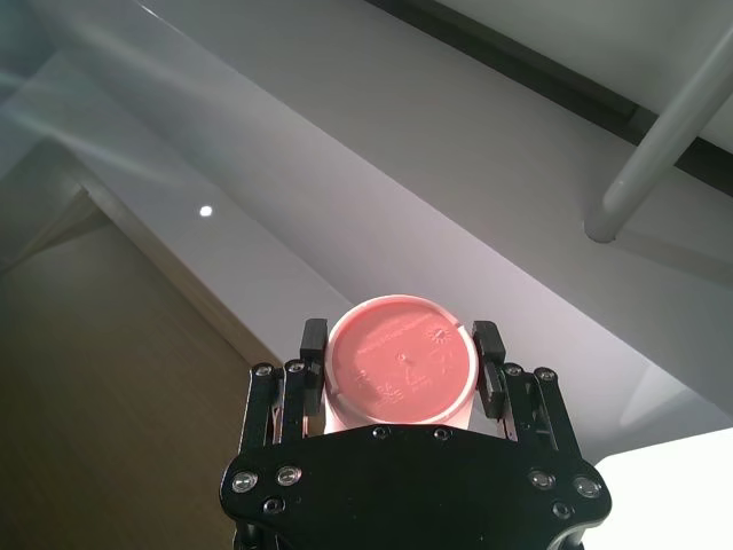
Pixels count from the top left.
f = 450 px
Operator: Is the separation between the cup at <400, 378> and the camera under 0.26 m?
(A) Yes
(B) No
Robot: (A) Yes
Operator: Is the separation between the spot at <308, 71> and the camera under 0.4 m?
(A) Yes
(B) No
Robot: (B) No
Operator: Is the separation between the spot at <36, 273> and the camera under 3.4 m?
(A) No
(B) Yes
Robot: (B) Yes
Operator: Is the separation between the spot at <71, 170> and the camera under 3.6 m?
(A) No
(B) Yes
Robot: (B) Yes
